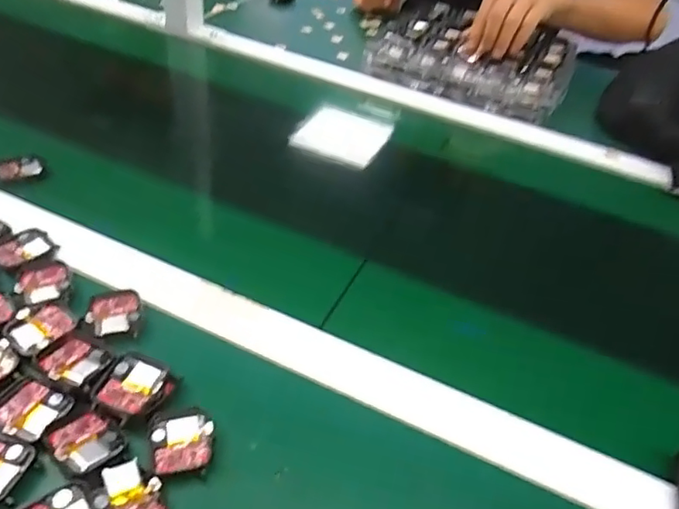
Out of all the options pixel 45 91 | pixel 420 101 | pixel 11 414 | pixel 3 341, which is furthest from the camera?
pixel 45 91

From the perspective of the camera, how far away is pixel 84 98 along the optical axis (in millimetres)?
1349

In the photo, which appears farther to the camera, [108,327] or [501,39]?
[501,39]

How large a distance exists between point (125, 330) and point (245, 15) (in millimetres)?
697

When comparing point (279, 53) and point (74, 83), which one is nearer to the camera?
point (279, 53)

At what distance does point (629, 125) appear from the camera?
711 mm

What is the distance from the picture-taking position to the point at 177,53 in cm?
88.1

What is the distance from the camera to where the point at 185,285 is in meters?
0.465

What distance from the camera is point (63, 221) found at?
1.611ft

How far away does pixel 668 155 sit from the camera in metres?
0.662

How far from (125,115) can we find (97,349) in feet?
3.819

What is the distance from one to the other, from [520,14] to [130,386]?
2.233ft

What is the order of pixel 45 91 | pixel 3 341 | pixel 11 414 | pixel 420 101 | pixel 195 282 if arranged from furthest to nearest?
pixel 45 91, pixel 420 101, pixel 195 282, pixel 3 341, pixel 11 414

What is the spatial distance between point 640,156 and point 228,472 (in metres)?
0.599

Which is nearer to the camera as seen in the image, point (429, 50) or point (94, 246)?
point (94, 246)

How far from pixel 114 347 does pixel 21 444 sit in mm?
82

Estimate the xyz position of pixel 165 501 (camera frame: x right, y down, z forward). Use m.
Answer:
(-0.102, 0.144, 0.337)

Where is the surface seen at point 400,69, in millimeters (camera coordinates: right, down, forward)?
(84, -255, 794)

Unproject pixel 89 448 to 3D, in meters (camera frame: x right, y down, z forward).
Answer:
(-0.150, 0.116, 0.346)

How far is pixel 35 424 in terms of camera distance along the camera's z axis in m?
0.354

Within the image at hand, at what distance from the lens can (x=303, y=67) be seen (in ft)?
2.702

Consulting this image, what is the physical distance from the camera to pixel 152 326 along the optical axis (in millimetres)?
420

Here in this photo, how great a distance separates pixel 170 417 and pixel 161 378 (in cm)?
2.8
